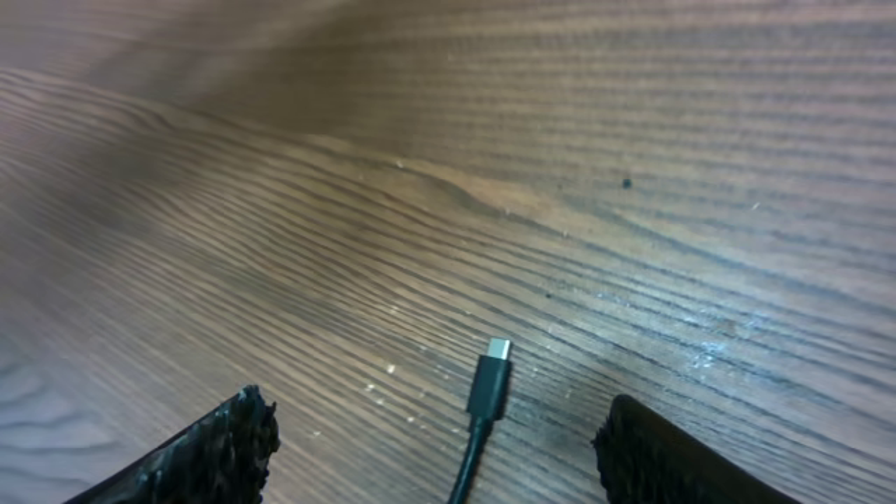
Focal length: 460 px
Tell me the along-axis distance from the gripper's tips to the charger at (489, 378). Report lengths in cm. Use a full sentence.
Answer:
The charger at (489, 378) lies ahead of the gripper tips, along the gripper axis, by 5.2 centimeters.
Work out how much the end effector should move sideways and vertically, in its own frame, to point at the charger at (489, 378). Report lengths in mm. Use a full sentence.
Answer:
The alignment correction needed for the charger at (489, 378) in the tool frame is 15 millimeters right and 34 millimeters down.
